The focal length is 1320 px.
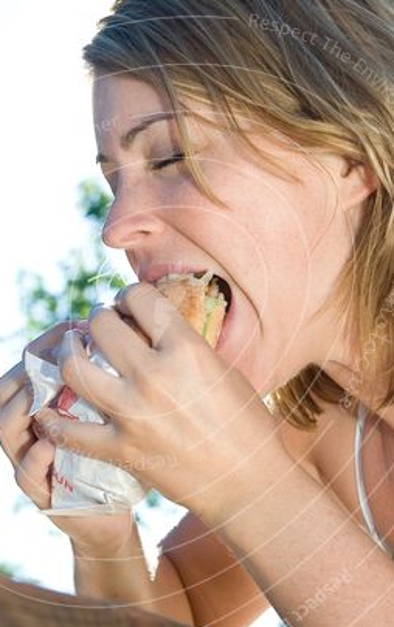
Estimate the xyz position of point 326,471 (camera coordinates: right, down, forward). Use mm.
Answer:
(148, 180, 1501)

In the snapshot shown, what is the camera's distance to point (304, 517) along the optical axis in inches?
31.6

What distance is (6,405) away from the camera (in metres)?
1.06

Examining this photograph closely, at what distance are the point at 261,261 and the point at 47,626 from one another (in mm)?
661

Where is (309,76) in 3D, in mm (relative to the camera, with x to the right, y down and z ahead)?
(104, -219, 1230)

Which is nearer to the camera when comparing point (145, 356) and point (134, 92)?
point (145, 356)

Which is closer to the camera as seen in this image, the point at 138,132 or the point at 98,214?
the point at 138,132

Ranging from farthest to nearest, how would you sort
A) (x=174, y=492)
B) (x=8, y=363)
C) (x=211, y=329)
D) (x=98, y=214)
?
(x=98, y=214) → (x=8, y=363) → (x=211, y=329) → (x=174, y=492)

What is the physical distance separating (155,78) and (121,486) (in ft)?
1.28

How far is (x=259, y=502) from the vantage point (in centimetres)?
81

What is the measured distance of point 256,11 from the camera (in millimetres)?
1245

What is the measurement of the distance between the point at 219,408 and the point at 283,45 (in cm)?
52

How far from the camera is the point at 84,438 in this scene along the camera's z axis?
2.91 ft

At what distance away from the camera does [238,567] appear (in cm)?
139

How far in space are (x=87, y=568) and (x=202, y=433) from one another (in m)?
0.43

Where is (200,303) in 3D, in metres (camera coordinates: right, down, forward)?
(0.00, -0.01, 1.10)

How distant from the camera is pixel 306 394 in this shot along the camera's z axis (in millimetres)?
1500

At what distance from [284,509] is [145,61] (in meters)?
0.53

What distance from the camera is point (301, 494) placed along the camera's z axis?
809 mm

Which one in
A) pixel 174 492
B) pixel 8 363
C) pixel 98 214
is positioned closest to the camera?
pixel 174 492

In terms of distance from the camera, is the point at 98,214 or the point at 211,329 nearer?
the point at 211,329

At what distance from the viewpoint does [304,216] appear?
1.22 metres

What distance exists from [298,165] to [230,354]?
206 mm
